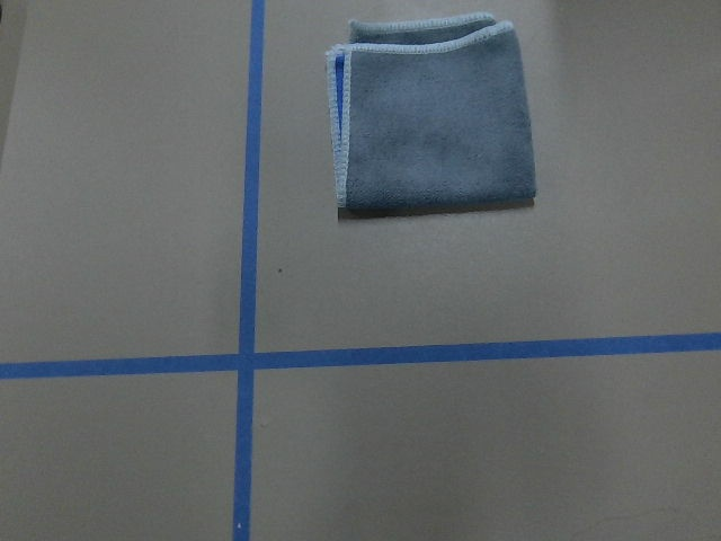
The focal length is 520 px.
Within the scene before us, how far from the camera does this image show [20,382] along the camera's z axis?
1.087 feet

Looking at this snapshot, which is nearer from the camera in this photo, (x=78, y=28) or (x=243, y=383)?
(x=243, y=383)

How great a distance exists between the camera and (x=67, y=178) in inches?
14.35

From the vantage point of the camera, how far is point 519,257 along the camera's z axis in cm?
32.2

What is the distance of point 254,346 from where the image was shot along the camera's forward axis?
1.061 feet

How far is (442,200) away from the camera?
326mm

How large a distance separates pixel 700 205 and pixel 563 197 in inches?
3.20

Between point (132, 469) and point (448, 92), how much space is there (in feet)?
1.01

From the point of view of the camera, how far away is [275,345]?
12.68 inches

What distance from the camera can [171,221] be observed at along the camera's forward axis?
349 mm

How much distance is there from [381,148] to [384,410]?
0.16 m

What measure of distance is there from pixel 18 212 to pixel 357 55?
258 mm

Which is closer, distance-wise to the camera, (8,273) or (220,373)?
(220,373)

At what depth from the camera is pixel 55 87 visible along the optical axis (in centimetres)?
38.5

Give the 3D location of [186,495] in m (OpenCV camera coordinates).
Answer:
(-0.103, 0.133, 0.305)

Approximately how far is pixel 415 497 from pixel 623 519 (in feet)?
0.37

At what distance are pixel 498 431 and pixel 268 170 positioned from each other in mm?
219

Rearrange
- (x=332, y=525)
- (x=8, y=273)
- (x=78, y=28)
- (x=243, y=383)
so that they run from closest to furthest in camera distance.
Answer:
(x=332, y=525), (x=243, y=383), (x=8, y=273), (x=78, y=28)

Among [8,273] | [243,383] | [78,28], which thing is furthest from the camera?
[78,28]

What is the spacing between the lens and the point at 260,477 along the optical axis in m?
0.30

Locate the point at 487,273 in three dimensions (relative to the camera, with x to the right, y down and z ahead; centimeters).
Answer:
(7.7, 0.3, 32.1)

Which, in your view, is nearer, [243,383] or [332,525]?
[332,525]

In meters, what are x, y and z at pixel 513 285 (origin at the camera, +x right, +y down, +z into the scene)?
(0.092, 0.010, 0.318)
